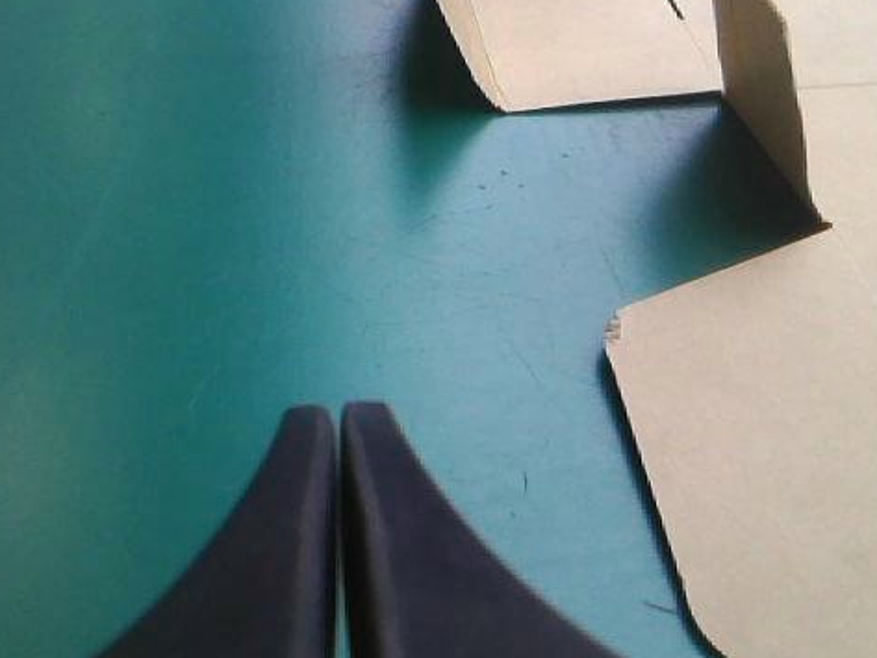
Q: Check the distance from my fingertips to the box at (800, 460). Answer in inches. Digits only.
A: 9.1
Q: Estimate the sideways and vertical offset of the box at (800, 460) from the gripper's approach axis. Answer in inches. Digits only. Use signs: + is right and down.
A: 5.9, 3.9
